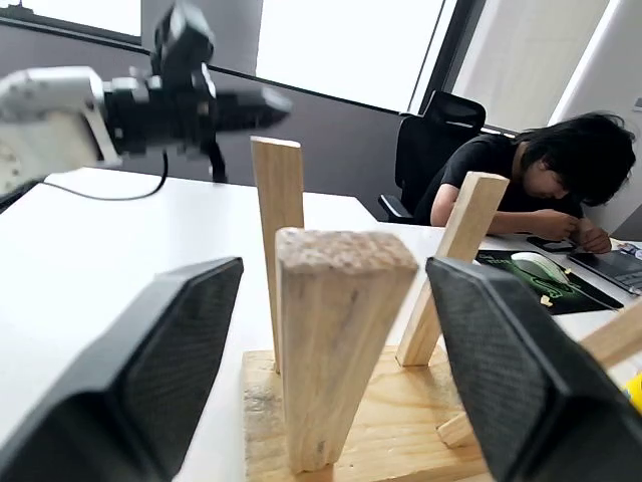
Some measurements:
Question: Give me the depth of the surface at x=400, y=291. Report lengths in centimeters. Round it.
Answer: 10cm

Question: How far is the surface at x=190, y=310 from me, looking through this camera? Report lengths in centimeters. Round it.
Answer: 7cm

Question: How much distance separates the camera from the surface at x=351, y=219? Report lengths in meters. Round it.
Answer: 0.77m

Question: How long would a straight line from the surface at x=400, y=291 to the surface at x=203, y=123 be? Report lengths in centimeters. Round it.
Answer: 27cm

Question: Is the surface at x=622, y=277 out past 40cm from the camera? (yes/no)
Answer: yes

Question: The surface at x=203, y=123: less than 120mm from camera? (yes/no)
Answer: no

